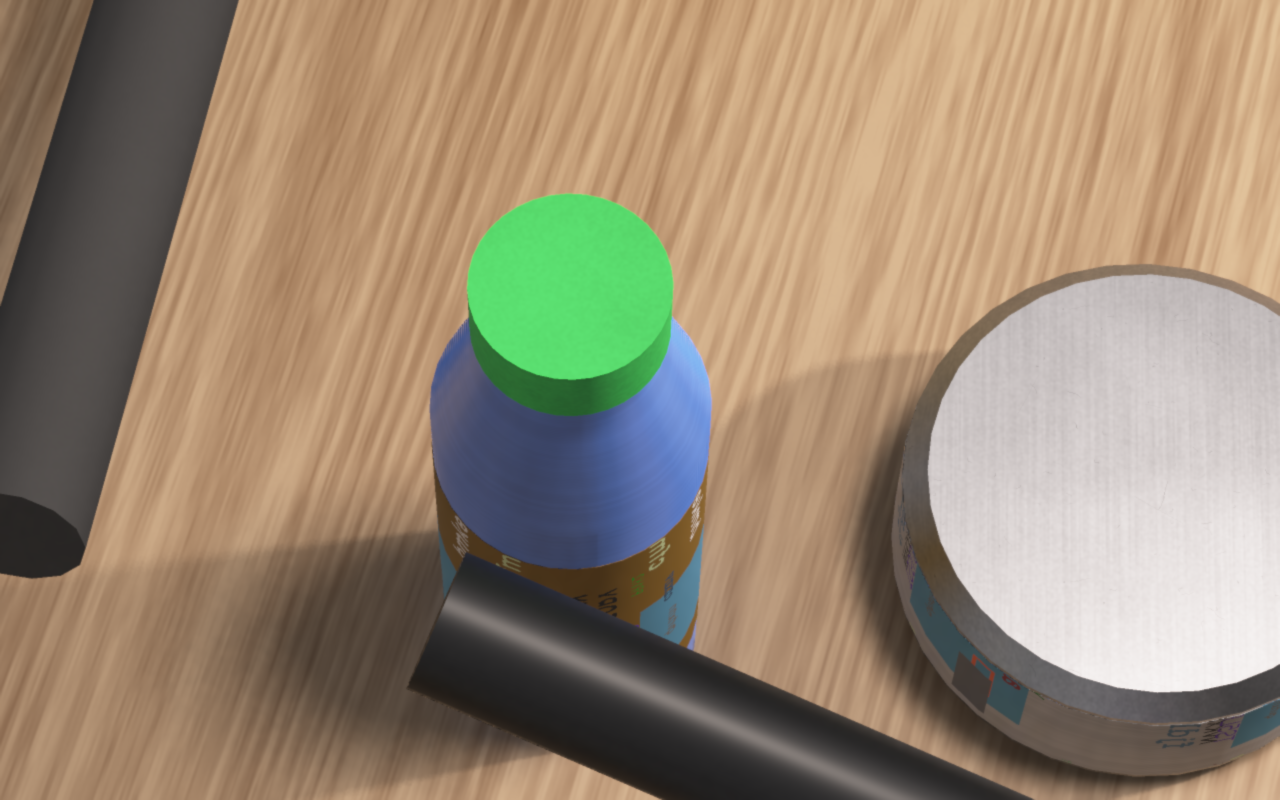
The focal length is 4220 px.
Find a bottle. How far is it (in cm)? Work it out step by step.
Position in the image: (575, 417)
Endpoints: (429, 407), (709, 427)
Apparent size = √((709 - 429)² + (427 - 407)²) = 281 px
Physical size ≈ 4.3 cm
Distance = focal length · physical size / apparent size = 4220 · 4.3 / 281 = 64.6 cm
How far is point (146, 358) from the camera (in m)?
0.76
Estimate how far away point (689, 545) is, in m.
0.68
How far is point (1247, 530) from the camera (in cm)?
71.1
